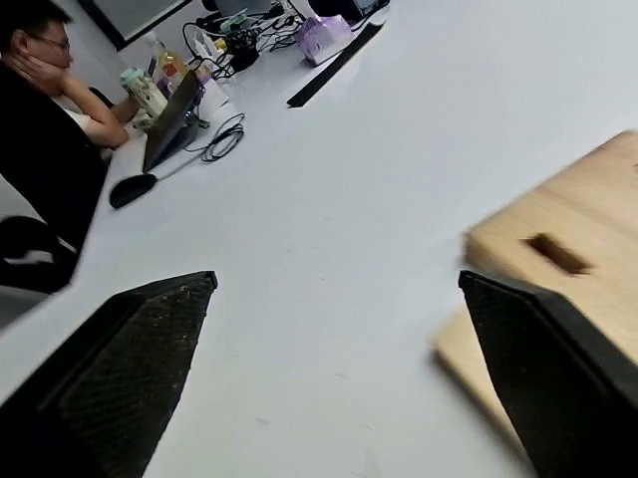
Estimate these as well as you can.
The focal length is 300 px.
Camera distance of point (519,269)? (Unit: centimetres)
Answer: 19.0 centimetres.
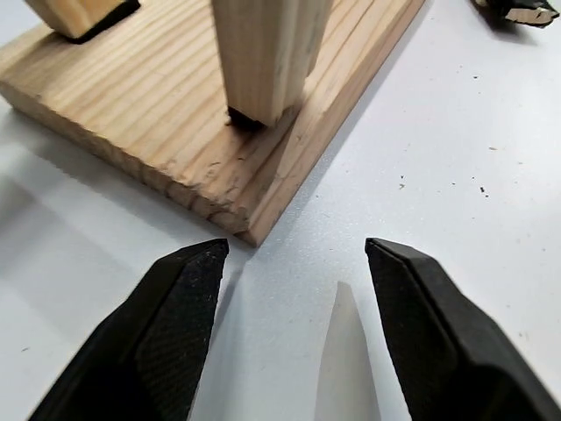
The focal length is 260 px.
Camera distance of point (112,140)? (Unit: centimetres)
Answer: 11.0 centimetres.
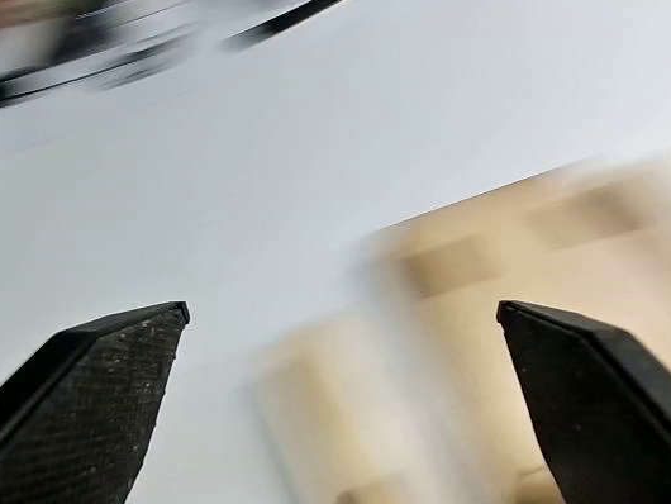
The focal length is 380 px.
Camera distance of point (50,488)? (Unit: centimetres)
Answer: 5.2 centimetres.
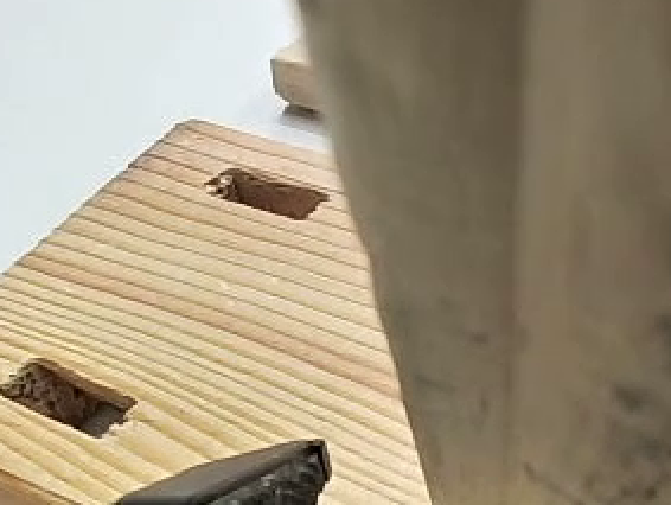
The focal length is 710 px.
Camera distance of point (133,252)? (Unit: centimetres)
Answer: 21.7 centimetres.
